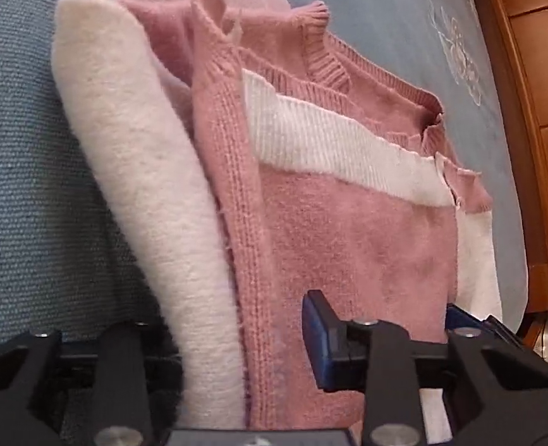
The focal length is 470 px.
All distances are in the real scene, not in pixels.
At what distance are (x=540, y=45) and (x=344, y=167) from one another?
3.018ft

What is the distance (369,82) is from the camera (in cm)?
29.9

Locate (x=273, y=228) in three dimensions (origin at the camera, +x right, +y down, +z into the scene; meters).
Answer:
(0.000, 0.002, 0.171)

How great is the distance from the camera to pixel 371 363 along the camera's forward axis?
8.9 centimetres

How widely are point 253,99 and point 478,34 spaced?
859 millimetres

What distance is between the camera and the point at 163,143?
0.100 meters

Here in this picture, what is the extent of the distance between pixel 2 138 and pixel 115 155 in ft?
0.128

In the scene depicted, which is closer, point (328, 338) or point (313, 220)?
point (328, 338)

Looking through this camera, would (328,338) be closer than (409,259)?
Yes

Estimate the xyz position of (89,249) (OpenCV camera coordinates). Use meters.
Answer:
(-0.052, 0.008, 0.127)

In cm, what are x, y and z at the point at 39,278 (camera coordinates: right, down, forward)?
(-6.1, 1.5, 11.2)

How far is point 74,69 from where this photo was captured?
0.309ft

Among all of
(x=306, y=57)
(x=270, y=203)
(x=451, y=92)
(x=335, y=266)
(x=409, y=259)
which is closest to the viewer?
(x=270, y=203)

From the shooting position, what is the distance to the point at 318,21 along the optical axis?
0.230 meters

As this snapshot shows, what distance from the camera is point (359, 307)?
0.202 metres

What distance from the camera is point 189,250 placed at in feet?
0.331

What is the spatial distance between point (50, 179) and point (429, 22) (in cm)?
51.6

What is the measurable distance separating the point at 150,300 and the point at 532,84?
39.21 inches

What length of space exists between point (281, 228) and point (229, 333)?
0.077 m

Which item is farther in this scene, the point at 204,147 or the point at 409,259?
the point at 409,259

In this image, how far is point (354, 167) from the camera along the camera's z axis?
8.82 inches

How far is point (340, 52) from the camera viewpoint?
278 millimetres

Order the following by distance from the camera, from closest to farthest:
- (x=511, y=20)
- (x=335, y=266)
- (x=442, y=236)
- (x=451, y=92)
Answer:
(x=335, y=266), (x=442, y=236), (x=451, y=92), (x=511, y=20)
